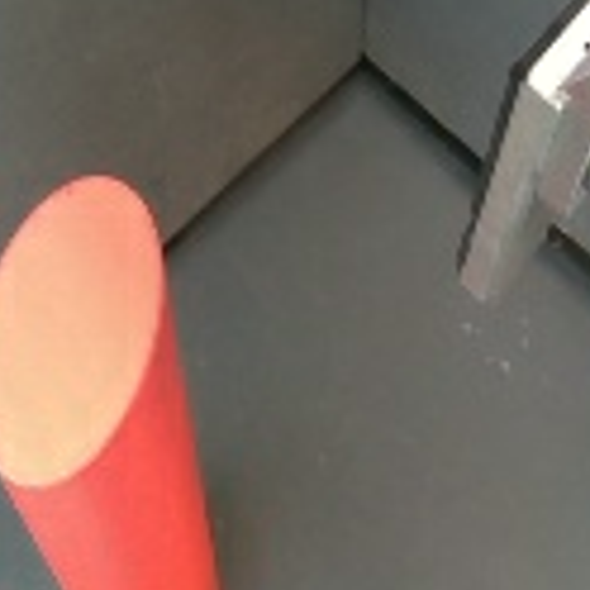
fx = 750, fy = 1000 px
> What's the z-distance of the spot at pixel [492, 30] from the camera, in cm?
Approx. 34.3cm.
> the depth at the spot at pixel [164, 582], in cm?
Approx. 18.9cm.
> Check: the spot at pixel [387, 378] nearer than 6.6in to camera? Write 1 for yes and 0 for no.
0
